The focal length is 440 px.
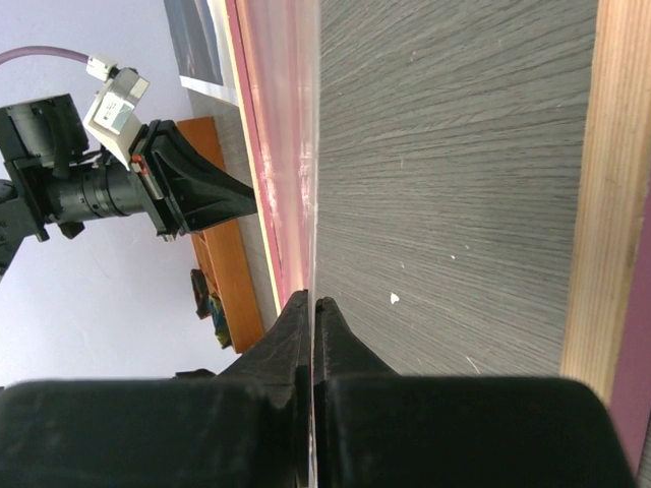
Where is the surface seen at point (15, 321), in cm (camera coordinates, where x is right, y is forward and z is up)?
(-54.0, 75.6, -13.6)

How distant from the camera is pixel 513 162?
148mm

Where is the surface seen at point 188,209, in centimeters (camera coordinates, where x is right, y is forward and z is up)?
(-13.2, 42.4, 3.3)

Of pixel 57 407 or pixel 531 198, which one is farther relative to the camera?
pixel 531 198

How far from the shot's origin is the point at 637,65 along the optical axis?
87 millimetres

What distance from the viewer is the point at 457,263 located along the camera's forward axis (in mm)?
191

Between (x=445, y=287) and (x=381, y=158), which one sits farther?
(x=381, y=158)

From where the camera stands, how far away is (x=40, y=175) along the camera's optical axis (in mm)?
404

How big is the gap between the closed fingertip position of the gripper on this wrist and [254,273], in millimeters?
476

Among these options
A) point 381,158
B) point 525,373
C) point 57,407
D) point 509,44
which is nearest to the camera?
point 57,407

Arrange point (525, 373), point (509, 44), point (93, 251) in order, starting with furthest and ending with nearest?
point (93, 251) → point (525, 373) → point (509, 44)

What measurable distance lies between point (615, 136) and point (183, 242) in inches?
32.57

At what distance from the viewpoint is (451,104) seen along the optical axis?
168 millimetres

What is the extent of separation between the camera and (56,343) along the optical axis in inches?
30.94

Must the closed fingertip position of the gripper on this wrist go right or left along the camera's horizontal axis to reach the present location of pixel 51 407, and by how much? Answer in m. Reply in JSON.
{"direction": "left", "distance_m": 0.017}

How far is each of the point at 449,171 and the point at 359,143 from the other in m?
0.07

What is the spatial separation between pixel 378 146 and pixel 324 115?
6.3 centimetres

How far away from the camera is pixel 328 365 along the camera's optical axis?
8.3 cm

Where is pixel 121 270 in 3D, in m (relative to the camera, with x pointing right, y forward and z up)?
(-0.380, 0.814, -0.050)

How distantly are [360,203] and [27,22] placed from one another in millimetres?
740

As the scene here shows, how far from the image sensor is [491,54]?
0.473 ft

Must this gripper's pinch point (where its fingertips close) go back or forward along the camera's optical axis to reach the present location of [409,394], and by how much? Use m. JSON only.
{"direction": "back", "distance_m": 0.116}

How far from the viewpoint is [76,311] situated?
79.3 cm

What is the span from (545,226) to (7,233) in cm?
43.7

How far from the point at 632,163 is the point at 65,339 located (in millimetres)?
903

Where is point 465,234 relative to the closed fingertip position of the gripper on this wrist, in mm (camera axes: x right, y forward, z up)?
(61, 32, 24)

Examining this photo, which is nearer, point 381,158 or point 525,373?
point 525,373
